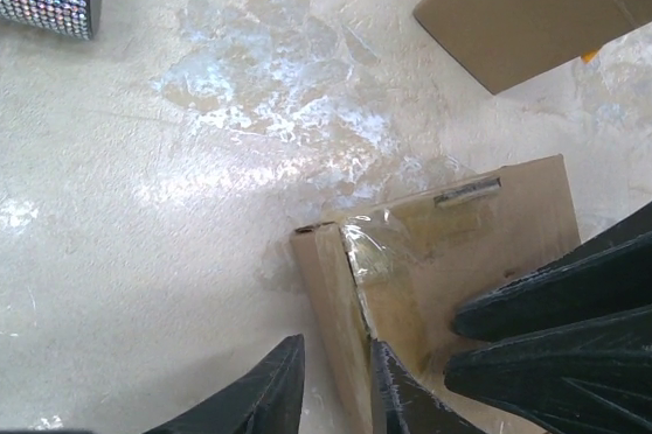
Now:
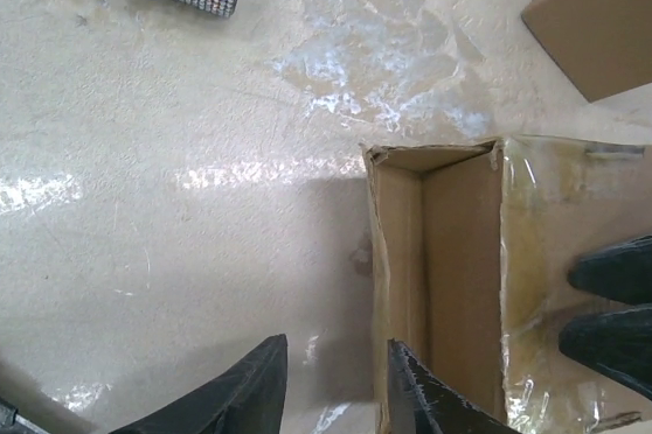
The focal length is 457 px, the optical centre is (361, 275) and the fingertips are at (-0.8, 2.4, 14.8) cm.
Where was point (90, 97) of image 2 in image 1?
out of view
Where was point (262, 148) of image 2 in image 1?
[148, 171]
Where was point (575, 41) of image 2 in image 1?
[468, 36]
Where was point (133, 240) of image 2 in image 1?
[13, 279]
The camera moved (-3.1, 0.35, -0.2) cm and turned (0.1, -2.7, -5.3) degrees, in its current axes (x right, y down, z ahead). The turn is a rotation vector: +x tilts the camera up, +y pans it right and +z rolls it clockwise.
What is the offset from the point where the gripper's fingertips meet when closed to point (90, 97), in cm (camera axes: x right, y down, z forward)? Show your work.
In image 1: out of view, so can't triangulate
Depth by eye ~ 16.0 cm
Right of the camera = (x - centre x) * depth / focal length = (90 - 361) * 16.0 / 457 = -9.5 cm
Down from the camera = (y - centre y) * depth / focal length = (97 - 275) * 16.0 / 457 = -6.2 cm
From the fingertips = (right, down, depth) - fingertips = (-9.5, -6.2, 16.0) - (-0.8, 2.4, 14.8) = (-8.7, -8.6, 1.2) cm
Between the fingers? no
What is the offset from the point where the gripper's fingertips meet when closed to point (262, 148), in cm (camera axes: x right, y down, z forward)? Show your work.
In image 1: (148, 171)
Lens distortion: small
With the camera's turn undone = (148, 171) rotated by (-0.1, 2.7, 5.3) degrees = (184, 156)
Disparity in x = 184 - 262 = -78 px
Pixels from centre = 184 - 361 = -177 px
Depth = (focal length * move right - pixels from centre * move ahead) / disparity = (457 * (-3.1) - (-177) * (-0.2)) / (-78) = (-1416.7 - 35.4) / (-78) = -1452.1 / (-78) = 18.6 cm
Right of the camera = (x - centre x) * depth / focal length = (262 - 361) * 18.6 / 457 = -4.0 cm
Down from the camera = (y - centre y) * depth / focal length = (148 - 275) * 18.6 / 457 = -5.2 cm
From the fingertips = (right, down, depth) - fingertips = (-4.0, -5.2, 18.6) - (-0.8, 2.4, 14.8) = (-3.2, -7.6, 3.8) cm
Between the fingers? no
